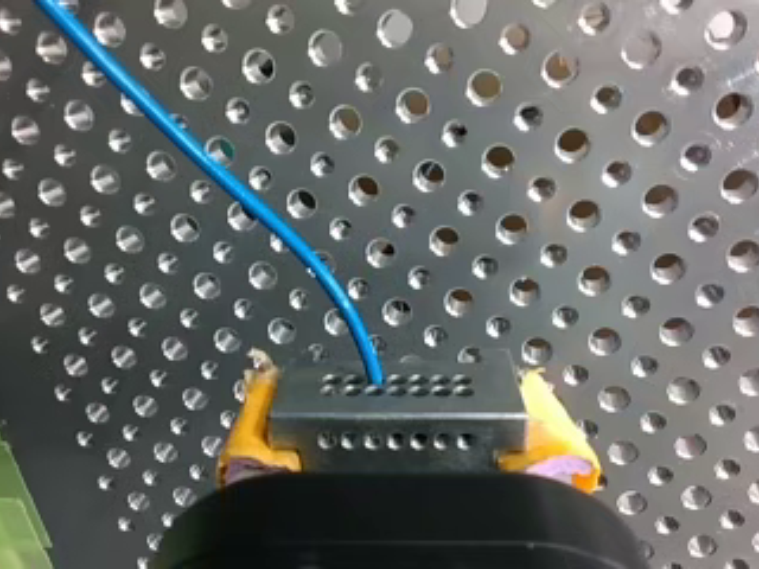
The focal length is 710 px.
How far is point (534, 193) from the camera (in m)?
0.204
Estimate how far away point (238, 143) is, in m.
0.211
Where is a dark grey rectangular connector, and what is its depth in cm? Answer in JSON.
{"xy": [428, 423], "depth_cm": 11.9}
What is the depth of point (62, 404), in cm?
26.5
